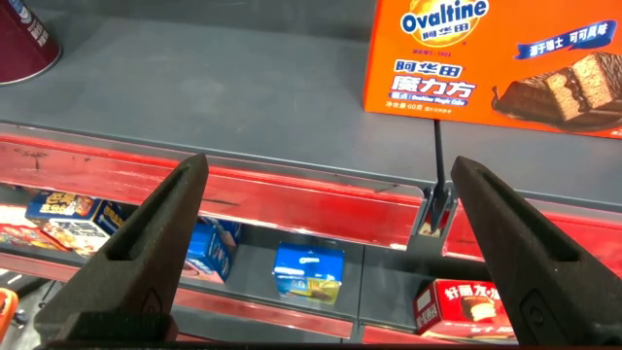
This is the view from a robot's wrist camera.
How far is the spot at pixel [612, 241] away from the spot at pixel [104, 274], in metres?
0.251 meters
Distance of the spot at pixel [598, 303] from the lens, in metres?
0.066 meters
Estimate how far from the lens the spot at pixel [612, 241] is. Measure in metres.
0.184 meters
Is the spot at pixel [119, 102] further back in the scene than the spot at pixel [194, 315]?
no
What's the distance between the spot at pixel [119, 102] and the spot at pixel [99, 129], in metres?
0.028 meters
